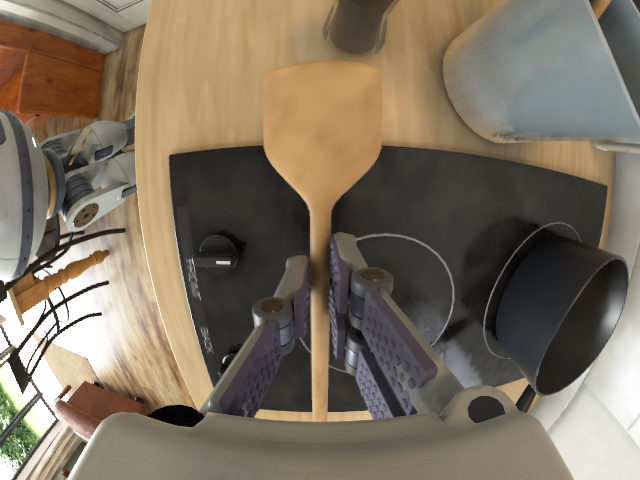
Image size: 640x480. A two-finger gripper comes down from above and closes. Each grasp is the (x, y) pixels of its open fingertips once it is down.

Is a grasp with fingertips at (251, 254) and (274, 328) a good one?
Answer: No

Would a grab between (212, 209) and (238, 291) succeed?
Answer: Yes

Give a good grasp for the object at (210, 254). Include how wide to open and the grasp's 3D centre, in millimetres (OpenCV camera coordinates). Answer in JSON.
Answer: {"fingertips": [[190, 259], [253, 246]], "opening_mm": 60, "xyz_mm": [-81, 11, 200]}

